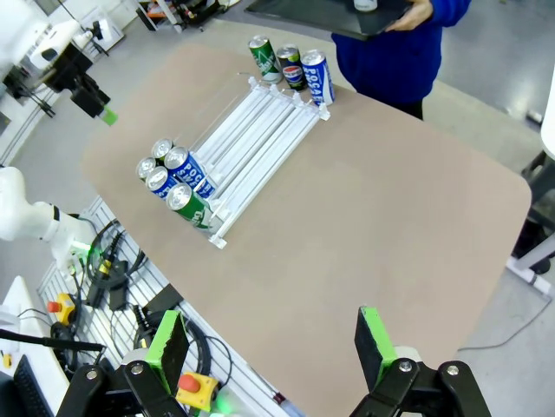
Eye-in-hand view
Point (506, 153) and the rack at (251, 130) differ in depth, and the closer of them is the rack at (251, 130).
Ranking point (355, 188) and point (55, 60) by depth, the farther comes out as point (355, 188).
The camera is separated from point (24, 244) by 230 cm.
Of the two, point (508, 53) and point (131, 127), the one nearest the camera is point (131, 127).
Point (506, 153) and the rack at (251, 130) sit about 150 cm from each other.
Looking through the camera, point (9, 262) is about 230 cm away.
